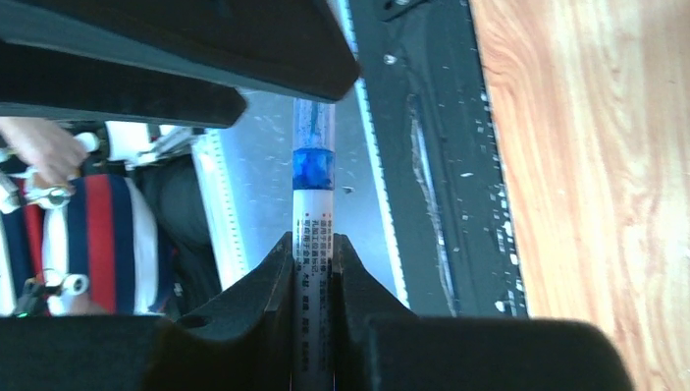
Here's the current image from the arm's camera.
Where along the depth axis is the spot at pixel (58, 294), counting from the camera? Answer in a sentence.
From where the picture was taken, the spot at pixel (58, 294) is about 0.860m away.
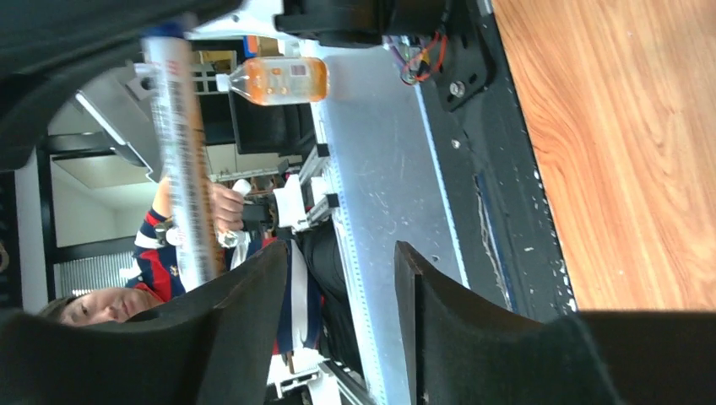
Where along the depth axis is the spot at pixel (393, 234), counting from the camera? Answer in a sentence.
From where the picture was taken, the spot at pixel (393, 234) is about 0.515m away.
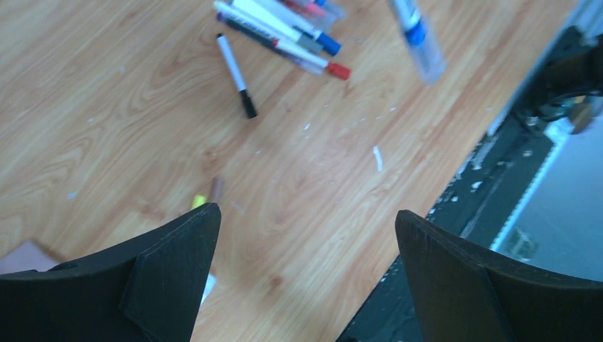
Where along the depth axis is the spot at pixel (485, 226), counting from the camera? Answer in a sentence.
From where the picture was taken, the spot at pixel (485, 226) is about 0.460m away.
